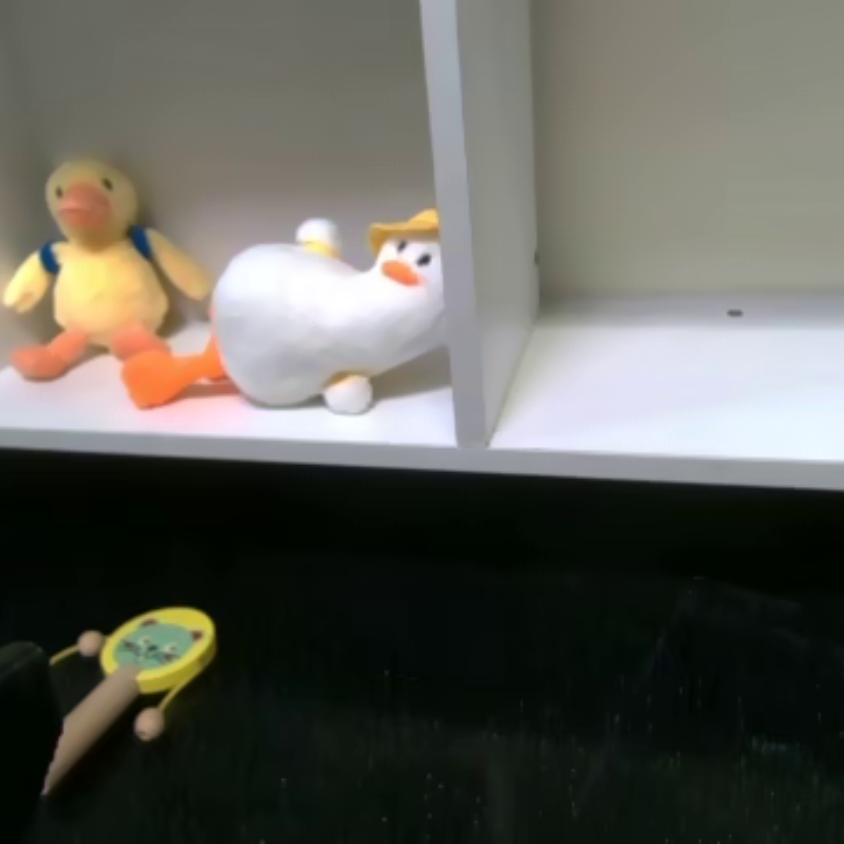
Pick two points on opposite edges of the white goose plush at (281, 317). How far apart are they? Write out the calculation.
True span ≈ 7.5 cm
Edges: (276, 245), (289, 404)
Span in pixels = sqrt((289 - 276)^2 + (404 - 245)^2) = 160 px
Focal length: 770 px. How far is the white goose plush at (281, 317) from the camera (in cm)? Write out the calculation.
Depth = focal length * true span / span in pixels = 770 * 7.5 / 160 = 36.1 cm
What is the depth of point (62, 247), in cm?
45.1
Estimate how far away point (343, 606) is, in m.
0.37
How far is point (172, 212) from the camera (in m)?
0.49
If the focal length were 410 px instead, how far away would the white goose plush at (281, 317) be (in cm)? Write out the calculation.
Depth = focal length * true span / span in pixels = 410 * 7.5 / 160 = 19.2 cm
